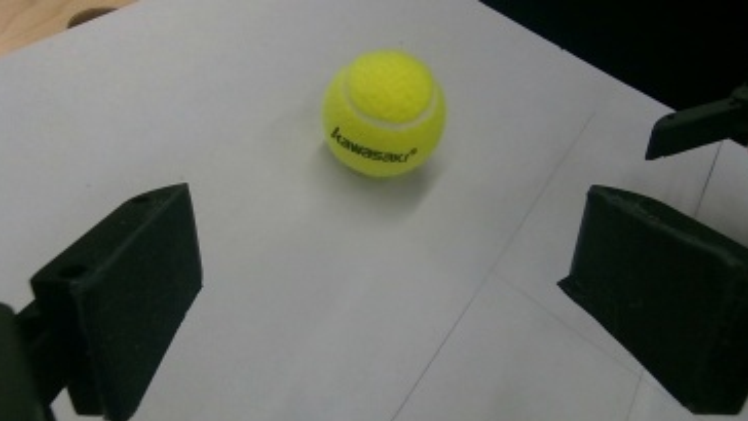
Q: Planning a pinch grasp: is the ball at pixel (385, 99) narrower than the 90 millimeters finger gap?
A: Yes.
